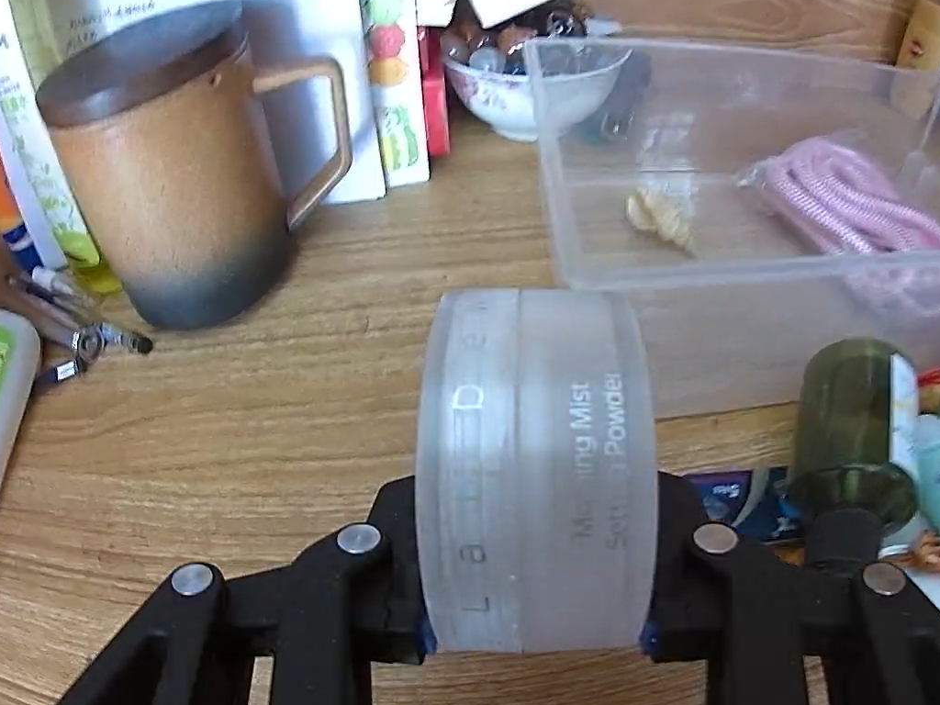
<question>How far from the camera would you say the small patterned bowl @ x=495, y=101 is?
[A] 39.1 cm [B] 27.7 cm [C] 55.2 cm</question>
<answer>B</answer>
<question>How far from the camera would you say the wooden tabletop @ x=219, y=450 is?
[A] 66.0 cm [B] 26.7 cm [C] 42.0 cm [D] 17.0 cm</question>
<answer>D</answer>
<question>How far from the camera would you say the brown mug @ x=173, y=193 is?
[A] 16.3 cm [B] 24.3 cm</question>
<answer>A</answer>
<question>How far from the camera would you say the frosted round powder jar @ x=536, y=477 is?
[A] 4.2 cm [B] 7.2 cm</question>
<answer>B</answer>
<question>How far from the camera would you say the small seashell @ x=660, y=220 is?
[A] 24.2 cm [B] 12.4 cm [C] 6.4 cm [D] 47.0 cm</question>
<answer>A</answer>
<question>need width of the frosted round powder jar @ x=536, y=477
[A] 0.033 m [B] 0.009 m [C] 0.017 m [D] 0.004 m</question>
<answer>A</answer>
